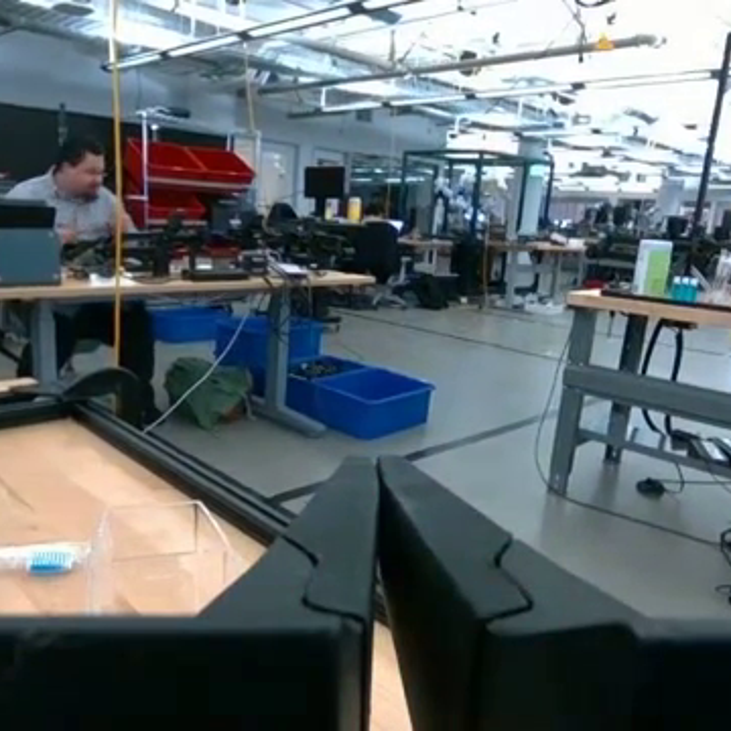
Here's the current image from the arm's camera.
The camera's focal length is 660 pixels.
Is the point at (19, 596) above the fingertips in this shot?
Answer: no
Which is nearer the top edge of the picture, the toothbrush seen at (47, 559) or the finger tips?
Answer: the finger tips
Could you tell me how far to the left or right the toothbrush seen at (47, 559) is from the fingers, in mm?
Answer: left by 186 mm
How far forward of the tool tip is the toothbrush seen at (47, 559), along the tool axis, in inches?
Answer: 10.6 in
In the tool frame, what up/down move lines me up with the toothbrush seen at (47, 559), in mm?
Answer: down by 218 mm
